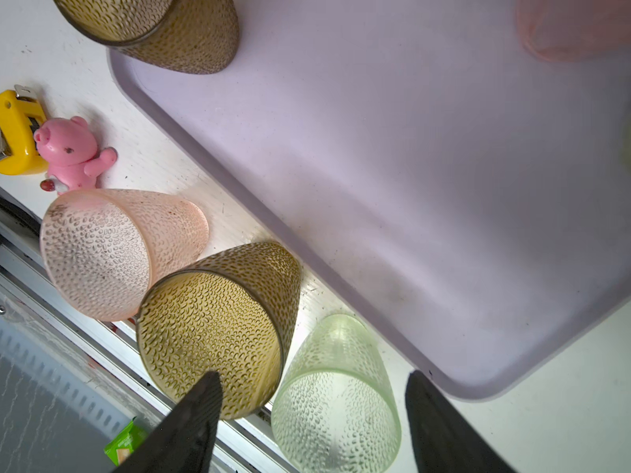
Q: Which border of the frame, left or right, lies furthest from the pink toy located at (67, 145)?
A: Right.
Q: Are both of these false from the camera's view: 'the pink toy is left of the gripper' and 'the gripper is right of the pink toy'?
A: No.
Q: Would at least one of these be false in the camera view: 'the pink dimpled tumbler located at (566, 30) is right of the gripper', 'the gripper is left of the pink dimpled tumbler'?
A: No.
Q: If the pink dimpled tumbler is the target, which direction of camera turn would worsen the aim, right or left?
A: Left.
